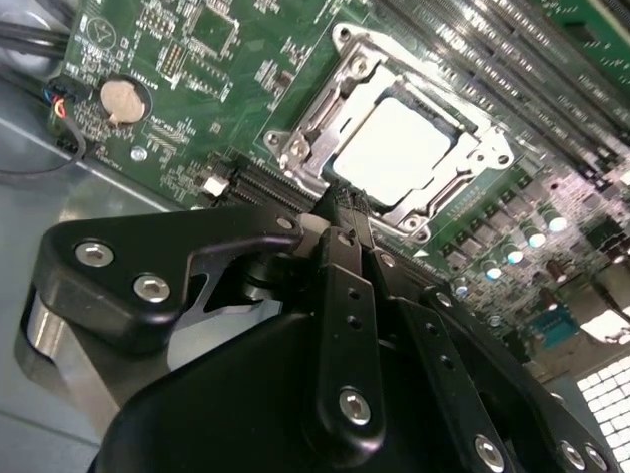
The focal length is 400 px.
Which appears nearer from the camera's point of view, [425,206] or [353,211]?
[353,211]

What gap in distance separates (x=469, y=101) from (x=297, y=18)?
8.0 cm

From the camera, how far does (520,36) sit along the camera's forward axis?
0.155 m

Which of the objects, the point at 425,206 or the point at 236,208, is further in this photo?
the point at 425,206

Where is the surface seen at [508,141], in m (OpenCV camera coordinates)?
(0.089, -0.044, 0.182)

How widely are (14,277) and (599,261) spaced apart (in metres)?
0.277

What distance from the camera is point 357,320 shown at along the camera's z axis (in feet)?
0.276

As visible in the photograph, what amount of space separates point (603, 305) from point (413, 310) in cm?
16.6

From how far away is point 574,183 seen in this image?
193mm

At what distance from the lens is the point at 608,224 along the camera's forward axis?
20.2cm

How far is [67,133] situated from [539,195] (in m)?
0.231

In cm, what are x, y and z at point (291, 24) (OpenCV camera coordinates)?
(-0.9, -8.6, 16.0)

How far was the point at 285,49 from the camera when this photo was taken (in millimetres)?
166

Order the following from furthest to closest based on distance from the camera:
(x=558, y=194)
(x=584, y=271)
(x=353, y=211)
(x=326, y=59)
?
(x=584, y=271) → (x=558, y=194) → (x=326, y=59) → (x=353, y=211)

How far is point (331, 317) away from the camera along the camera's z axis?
81 millimetres

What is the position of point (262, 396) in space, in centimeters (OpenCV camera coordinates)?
(-0.8, 2.6, 6.5)

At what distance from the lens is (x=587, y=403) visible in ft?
0.699

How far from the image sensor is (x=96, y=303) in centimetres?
6.5

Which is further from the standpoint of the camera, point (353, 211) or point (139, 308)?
point (353, 211)

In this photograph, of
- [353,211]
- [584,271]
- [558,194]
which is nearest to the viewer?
[353,211]

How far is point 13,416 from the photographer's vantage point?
0.116 meters

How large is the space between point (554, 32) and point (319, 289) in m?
0.143

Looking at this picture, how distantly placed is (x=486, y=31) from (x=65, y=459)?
207mm
